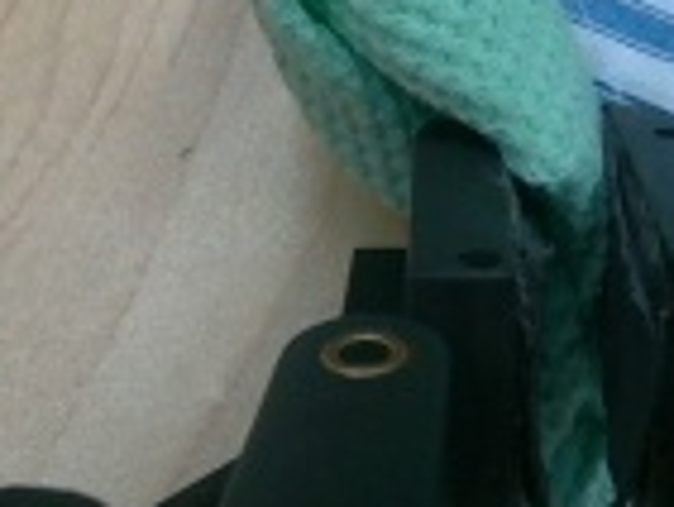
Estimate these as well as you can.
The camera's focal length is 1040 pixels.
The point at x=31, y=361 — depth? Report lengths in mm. Somewhere near 114 millimetres.
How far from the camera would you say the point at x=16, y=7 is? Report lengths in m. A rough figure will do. Roughly 0.13 metres from the viewpoint.
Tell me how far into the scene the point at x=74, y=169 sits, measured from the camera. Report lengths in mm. 122 millimetres, roughly.
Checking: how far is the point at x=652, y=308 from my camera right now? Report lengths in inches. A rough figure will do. Its depth is about 3 inches.
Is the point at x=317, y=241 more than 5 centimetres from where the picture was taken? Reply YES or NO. YES
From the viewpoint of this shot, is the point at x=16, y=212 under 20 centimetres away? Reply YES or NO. YES
